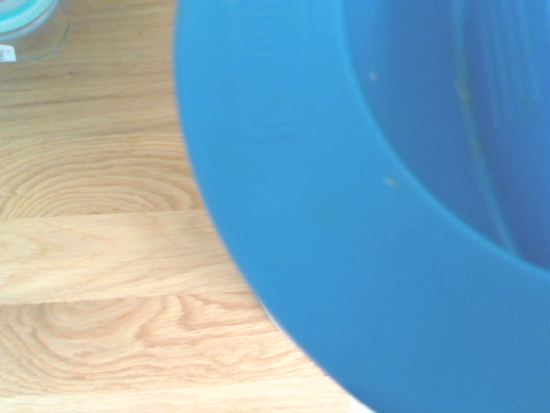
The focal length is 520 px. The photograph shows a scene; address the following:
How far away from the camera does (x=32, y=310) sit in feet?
1.011

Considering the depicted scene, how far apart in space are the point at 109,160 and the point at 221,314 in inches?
4.68

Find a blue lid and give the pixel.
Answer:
(361,197)

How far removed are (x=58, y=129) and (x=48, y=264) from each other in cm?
8.5

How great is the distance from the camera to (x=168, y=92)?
339 mm

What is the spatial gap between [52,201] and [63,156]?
0.029m

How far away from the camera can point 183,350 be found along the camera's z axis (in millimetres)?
308

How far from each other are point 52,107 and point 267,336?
0.648 ft

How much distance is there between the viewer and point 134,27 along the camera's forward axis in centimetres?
34.7

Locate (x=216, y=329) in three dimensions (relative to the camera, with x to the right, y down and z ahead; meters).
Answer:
(-0.035, 0.076, 0.311)

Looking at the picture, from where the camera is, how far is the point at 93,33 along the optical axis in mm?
345

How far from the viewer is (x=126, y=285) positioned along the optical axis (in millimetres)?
314

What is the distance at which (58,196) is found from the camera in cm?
32.3

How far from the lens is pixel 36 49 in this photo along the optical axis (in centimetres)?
33.7

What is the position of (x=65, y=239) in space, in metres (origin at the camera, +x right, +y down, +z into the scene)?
(-0.127, 0.023, 0.318)
